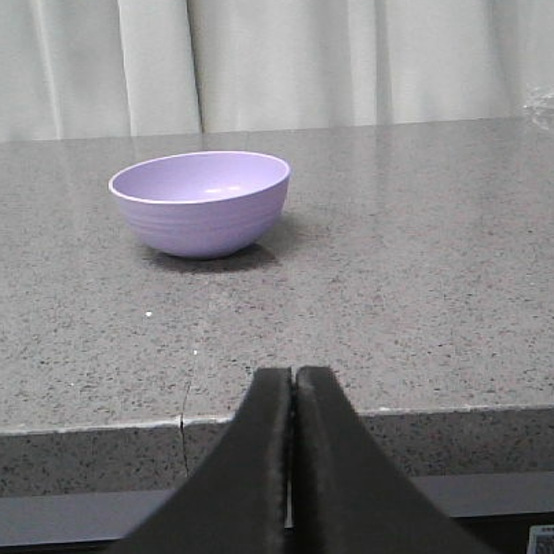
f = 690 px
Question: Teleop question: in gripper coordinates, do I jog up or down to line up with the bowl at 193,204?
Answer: down

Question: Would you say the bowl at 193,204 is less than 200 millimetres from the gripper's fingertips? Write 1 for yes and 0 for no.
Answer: 0

